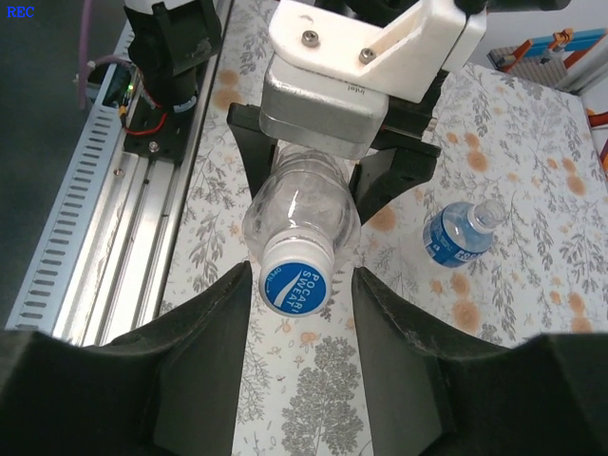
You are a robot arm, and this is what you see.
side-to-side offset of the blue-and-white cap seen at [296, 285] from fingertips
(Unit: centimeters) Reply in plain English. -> 0.2 centimetres left or so.
